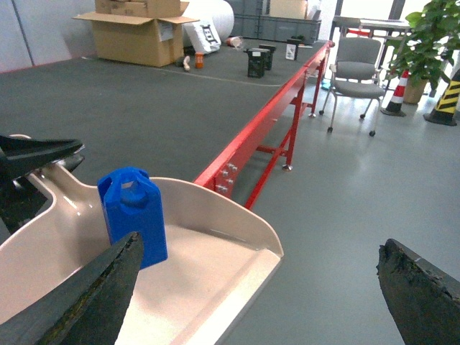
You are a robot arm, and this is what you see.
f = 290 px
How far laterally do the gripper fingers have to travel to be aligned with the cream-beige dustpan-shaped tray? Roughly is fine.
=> left by 5 cm
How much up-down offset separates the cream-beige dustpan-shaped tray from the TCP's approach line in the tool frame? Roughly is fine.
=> down by 15 cm
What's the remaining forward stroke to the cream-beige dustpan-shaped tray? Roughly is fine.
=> approximately 9 cm
